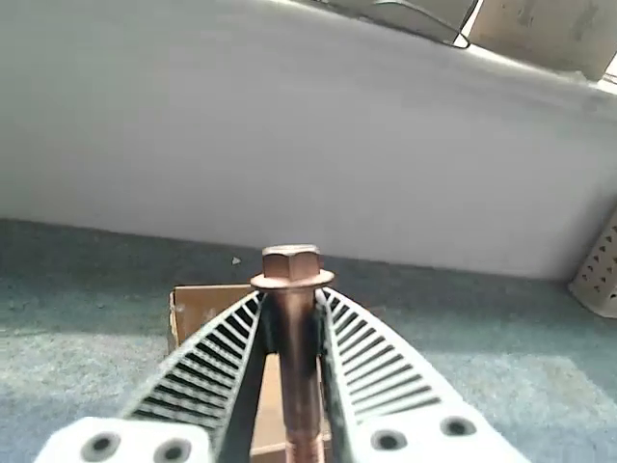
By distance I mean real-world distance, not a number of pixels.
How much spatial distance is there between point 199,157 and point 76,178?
5.06 inches

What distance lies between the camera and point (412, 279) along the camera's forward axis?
56.2 centimetres

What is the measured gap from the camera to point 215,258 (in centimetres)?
49.8

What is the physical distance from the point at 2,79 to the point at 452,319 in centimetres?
52.5

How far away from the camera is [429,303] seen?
52.8 cm

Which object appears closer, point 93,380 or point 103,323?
point 93,380

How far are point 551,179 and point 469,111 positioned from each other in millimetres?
161

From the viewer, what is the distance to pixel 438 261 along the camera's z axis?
0.598 metres

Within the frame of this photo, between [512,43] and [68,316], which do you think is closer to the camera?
[68,316]

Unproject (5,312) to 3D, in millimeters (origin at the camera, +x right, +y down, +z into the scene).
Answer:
(-256, 68, 367)

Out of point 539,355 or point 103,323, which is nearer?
point 103,323

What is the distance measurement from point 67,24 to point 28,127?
0.360 feet

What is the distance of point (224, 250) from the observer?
20.31 inches

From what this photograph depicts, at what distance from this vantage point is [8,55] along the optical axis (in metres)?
0.390

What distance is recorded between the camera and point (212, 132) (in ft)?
1.501

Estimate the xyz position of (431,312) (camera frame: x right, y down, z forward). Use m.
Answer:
(0.145, 0.094, 0.514)

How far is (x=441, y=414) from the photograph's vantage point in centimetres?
7.9
